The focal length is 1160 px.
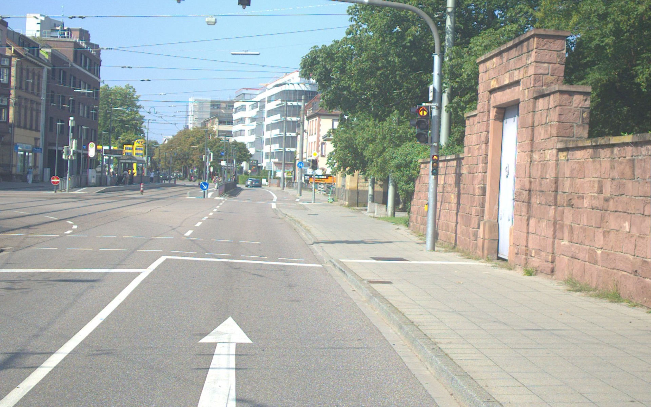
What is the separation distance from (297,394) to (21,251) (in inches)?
545

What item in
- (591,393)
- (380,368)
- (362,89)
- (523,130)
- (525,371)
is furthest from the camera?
(362,89)

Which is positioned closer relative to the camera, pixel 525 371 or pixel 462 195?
pixel 525 371

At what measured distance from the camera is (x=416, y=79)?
36142 mm

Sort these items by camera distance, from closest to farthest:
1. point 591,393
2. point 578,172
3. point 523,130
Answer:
point 591,393 < point 578,172 < point 523,130

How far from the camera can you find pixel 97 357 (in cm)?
973

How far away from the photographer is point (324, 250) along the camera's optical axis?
25.1 meters

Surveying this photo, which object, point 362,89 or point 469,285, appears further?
point 362,89

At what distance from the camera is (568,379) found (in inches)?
329

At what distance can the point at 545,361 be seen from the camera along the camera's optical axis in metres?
9.09

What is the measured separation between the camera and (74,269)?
1761 cm

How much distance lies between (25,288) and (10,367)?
595 centimetres

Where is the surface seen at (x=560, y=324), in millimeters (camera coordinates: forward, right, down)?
(11450, 2340, 1228)

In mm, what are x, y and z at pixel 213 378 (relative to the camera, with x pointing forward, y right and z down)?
(8905, -840, 1365)

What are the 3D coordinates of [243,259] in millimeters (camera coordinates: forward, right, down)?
(20788, -1423, 1070)

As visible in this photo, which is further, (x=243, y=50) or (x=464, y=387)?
(x=243, y=50)

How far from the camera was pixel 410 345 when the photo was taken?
10824mm

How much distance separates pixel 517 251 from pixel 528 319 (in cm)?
814

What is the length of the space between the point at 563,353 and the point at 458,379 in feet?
5.49

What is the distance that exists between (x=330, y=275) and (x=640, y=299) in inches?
243

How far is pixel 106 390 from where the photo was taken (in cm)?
830

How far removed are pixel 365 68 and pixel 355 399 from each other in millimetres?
28139

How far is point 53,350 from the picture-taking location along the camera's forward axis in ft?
33.0
